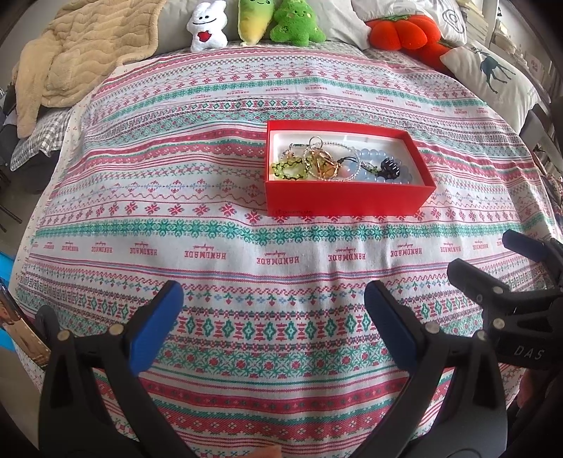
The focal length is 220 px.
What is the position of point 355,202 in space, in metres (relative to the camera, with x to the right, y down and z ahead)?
(0.082, -0.020, 0.201)

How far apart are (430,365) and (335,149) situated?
217mm

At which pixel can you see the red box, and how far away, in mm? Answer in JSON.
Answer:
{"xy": [347, 201], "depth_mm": 200}

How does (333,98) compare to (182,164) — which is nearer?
(182,164)

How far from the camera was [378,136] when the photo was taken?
0.23 meters

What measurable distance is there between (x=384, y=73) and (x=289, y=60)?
0.21 metres

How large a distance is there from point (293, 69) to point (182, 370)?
0.48 metres

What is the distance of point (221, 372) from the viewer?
13.9 cm

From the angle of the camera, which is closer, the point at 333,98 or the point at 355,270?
the point at 355,270

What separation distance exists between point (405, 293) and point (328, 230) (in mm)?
103

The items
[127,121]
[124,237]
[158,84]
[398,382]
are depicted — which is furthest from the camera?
[158,84]

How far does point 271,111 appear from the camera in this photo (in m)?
0.29

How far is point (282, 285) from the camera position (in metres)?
0.19

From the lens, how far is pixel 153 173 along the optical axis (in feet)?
0.77

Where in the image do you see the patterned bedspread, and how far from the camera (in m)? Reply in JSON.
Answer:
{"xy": [176, 211], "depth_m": 0.210}

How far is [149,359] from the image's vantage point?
0.206ft

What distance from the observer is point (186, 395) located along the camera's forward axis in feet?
0.41

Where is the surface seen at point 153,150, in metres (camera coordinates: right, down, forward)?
(-0.167, -0.101, 0.261)

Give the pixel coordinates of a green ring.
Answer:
(286,168)

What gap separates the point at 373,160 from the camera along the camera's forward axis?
0.701ft
